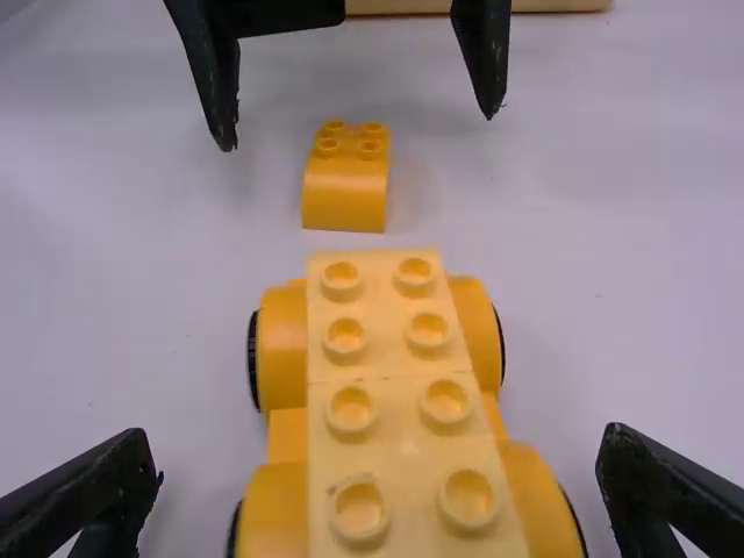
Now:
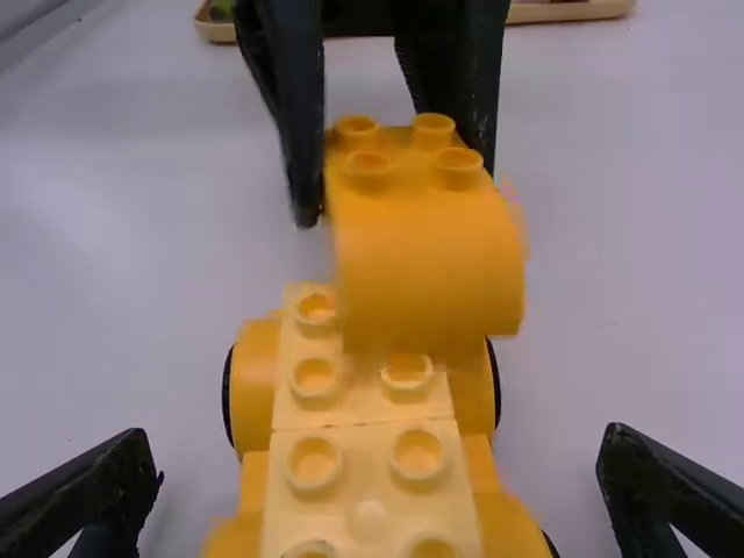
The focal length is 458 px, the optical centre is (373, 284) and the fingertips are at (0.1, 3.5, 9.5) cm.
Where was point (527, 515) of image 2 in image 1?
[542, 459]
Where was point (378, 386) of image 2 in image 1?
[405, 344]
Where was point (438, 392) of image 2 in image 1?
[458, 349]
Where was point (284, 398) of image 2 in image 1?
[317, 355]
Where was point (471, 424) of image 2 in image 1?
[482, 384]
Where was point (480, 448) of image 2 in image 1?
[491, 402]
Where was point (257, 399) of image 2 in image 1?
[282, 362]
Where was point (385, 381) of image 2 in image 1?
[411, 340]
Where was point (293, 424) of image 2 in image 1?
[328, 378]
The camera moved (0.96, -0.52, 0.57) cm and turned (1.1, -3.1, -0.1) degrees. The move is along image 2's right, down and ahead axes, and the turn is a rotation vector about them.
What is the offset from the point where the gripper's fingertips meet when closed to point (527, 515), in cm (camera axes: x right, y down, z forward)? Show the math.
Same point in image 1: (542, 459)
Lens distortion: small
Corrected for the turn = (542, 459) rotated by (-1.1, 3.1, 0.1) degrees = (572, 473)
Disparity in x = 572 - 527 = 45 px
Pixels from centre = 572 - 373 = 199 px
Depth = (focal length * move right - pixels from centre * move ahead) / disparity = (458 * 0.96 - 199 * 0.57) / 45 = (439.68 - 113.43) / 45 = 326.25 / 45 = 7.2 cm
Right of the camera = (x - centre x) * depth / focal length = (527 - 373) * 7.2 / 458 = 2.4 cm
Down from the camera = (y - centre y) * depth / focal length = (515 - 284) * 7.2 / 458 = 3.6 cm
Offset = (right, down, depth) - fingertips = (2.4, 3.6, 7.2) - (0.1, 3.5, 9.5) = (2.3, 0.1, -2.3) cm
Is that point where the fingertips would close? maybe
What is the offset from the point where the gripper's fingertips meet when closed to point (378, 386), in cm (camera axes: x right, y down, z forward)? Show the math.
Same point in image 1: (405, 344)
Lens distortion: small
Corrected for the turn = (405, 344) rotated by (-1.1, 3.1, 0.1) degrees = (430, 353)
Disparity in x = 430 - 378 = 52 px
Pixels from centre = 430 - 373 = 57 px
Depth = (focal length * move right - pixels from centre * move ahead) / disparity = (458 * 0.96 - 57 * 0.57) / 52 = (439.68 - 32.49) / 52 = 407.19 / 52 = 7.8 cm
Right of the camera = (x - centre x) * depth / focal length = (378 - 373) * 7.8 / 458 = 0.1 cm
Down from the camera = (y - centre y) * depth / focal length = (386 - 284) * 7.8 / 458 = 1.7 cm
Offset = (right, down, depth) - fingertips = (0.1, 1.7, 7.8) - (0.1, 3.5, 9.5) = (0.0, -1.8, -1.7) cm
Is that point where the fingertips would close? no
